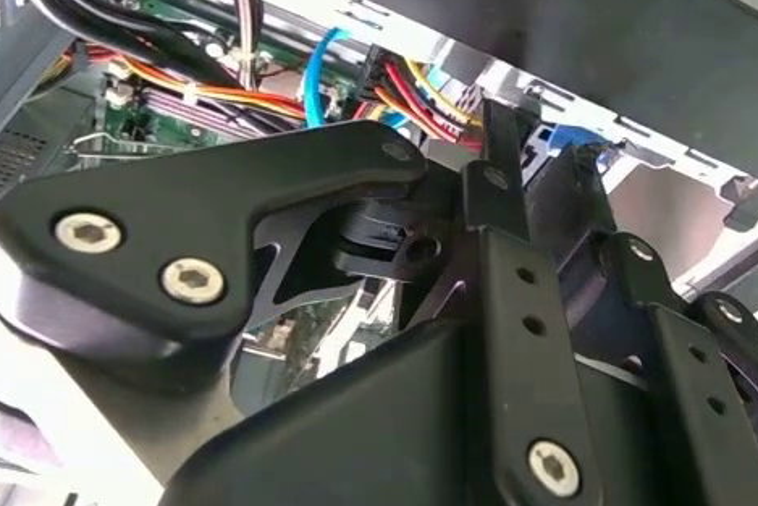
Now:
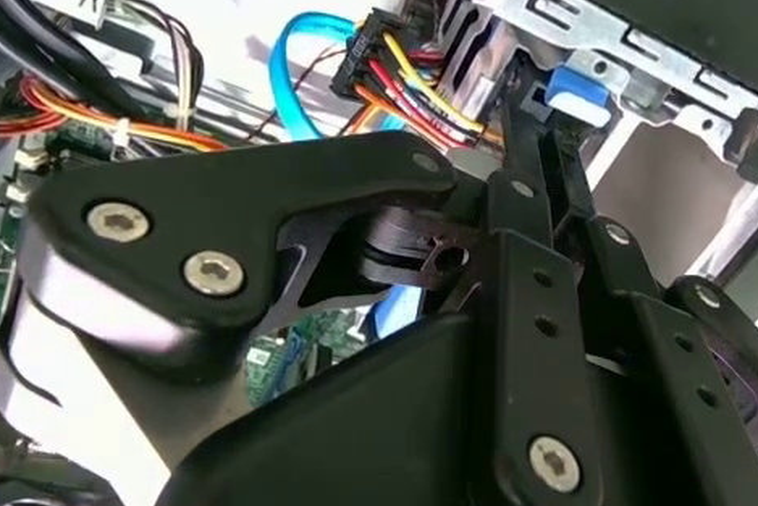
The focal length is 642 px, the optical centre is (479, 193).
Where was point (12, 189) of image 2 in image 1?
[109, 93]
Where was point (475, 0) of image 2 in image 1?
[474, 84]
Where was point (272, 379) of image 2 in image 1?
hidden
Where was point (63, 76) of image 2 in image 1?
[136, 48]
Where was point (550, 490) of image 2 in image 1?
on the gripper
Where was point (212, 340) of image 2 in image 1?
on the gripper
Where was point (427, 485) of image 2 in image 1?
on the gripper
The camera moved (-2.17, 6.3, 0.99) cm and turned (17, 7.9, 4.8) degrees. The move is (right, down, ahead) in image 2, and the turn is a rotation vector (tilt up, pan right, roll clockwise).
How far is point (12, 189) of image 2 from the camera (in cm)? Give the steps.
Same point in image 1: (109, 93)
Lens distortion: small
Without the rotation = (109, 93) rotated by (-17, -7.9, -4.8) degrees = (-22, 323)
Shift in y = 323 − 189 = 134 px
Pixels from centre = 323 − 193 = 130 px
Depth = (focal length × move down − pixels from centre × move ahead) ÷ shift = (642 × 6.3 − 130 × 0.99) ÷ 134 = (4044.6 − 128.7) ÷ 134 = 3915.9 ÷ 134 = 29.2 cm
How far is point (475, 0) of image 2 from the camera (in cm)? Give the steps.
Same point in image 1: (474, 84)
Lens distortion: small
Without the rotation = (474, 84) rotated by (-17, -7.9, -4.8) degrees = (383, 280)
Shift in y = 280 − 0 = 280 px
Pixels from centre = 280 − 193 = 87 px
Depth = (focal length × move down − pixels from centre × move ahead) ÷ shift = (642 × 6.3 − 87 × 0.99) ÷ 280 = (4044.6 − 86.13) ÷ 280 = 3958.47 ÷ 280 = 14.1 cm
